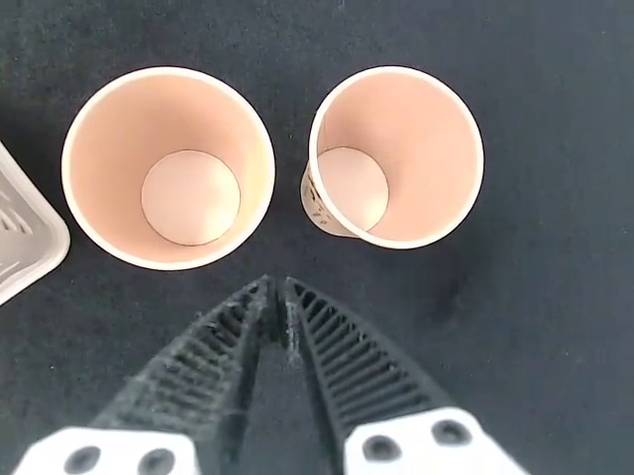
am i right that point (x=87, y=222) is further from camera than point (x=385, y=442) Yes
What distance is there between point (x=87, y=222) and point (x=505, y=23)? Tell me briefly. Straight line: 26.7 centimetres.
What's the distance to point (x=566, y=456) from the camera position? Tell me briefly. 28.4 centimetres or so.
